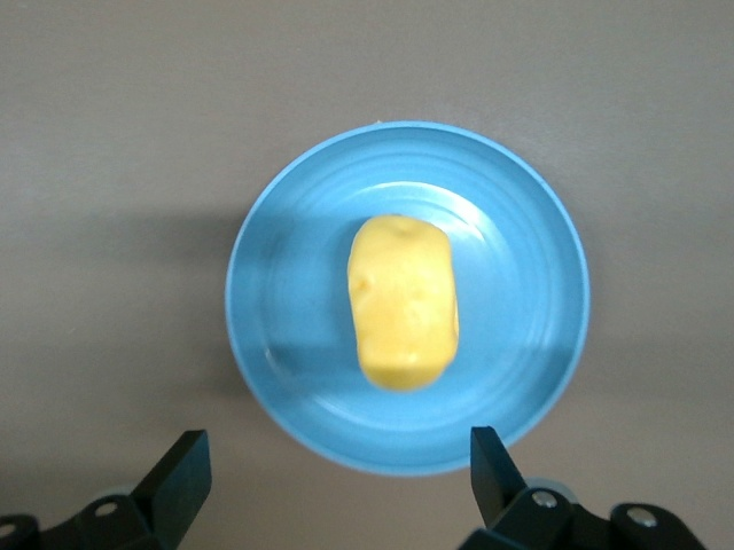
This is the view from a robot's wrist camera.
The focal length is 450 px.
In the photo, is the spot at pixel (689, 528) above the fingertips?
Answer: no
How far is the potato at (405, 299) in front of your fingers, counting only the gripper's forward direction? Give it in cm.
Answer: 5.4
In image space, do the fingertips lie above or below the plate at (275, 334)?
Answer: below
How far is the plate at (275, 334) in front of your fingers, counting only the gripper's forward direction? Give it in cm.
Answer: 9.7
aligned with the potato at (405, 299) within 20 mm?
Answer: no
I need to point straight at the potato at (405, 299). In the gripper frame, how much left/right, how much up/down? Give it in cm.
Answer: 2.8 to the right, 4.3 up
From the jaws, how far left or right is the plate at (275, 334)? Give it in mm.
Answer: 43 to the left
